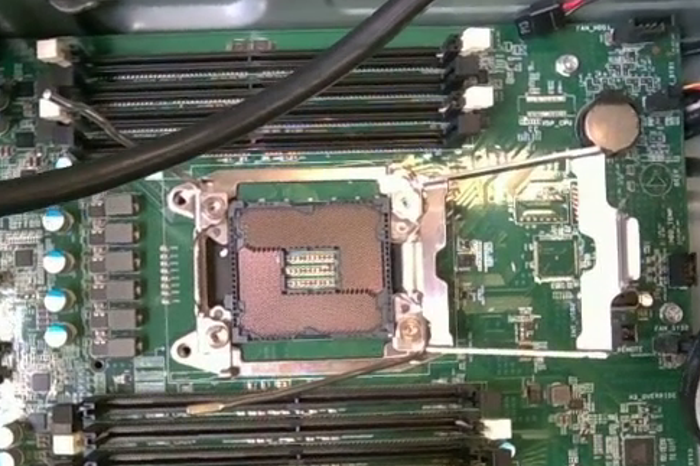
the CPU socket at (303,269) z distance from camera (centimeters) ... 21.0
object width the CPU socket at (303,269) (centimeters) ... 8.6
